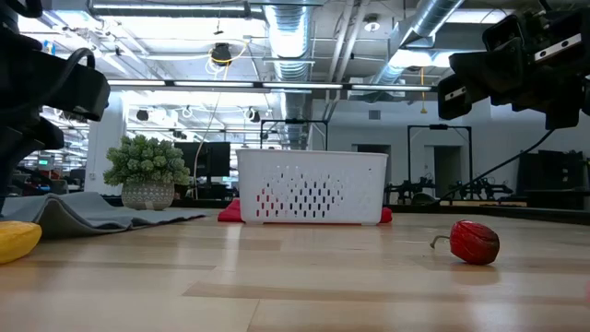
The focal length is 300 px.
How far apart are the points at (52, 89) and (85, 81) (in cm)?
2.2
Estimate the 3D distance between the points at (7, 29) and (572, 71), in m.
0.494
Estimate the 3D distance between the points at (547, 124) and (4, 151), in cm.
61.1
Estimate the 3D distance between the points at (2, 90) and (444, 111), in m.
0.495
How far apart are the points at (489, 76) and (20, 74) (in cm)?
43.8
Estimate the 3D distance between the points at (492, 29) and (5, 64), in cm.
51.6
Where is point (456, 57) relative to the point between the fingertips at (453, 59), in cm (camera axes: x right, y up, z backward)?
0.1, 0.0, 0.6
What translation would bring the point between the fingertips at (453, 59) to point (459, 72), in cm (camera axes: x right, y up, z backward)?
1.1, -1.3, -0.7
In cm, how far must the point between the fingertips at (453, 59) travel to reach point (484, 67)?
3.5
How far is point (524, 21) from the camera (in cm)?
37.3
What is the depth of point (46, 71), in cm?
21.8
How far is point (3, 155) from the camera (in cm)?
22.9
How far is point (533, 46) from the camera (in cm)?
36.4
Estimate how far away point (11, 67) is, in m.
0.208
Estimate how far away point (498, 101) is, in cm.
39.1
